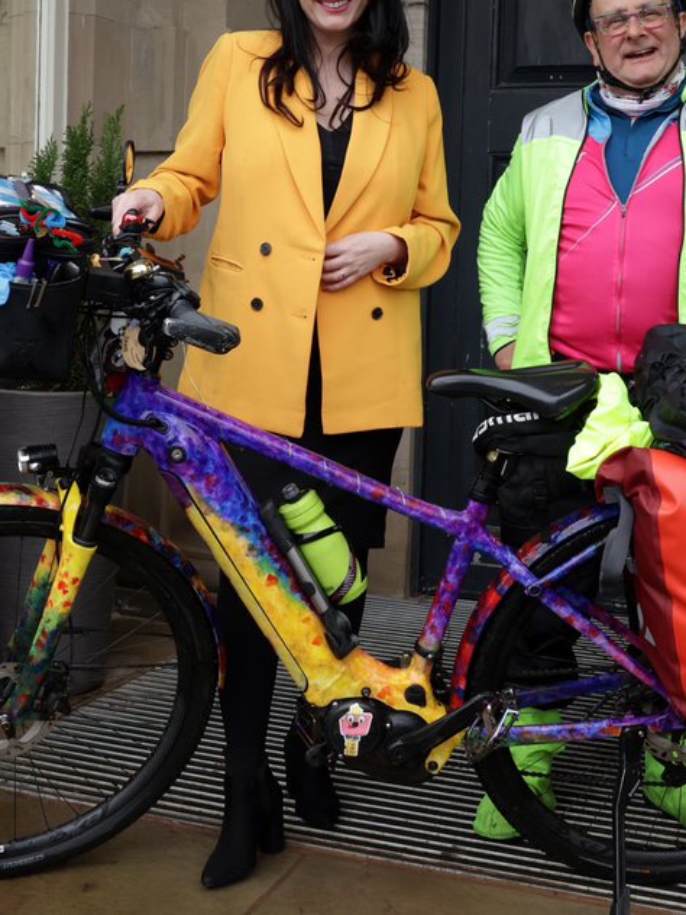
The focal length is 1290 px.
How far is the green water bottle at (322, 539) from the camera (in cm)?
253.1
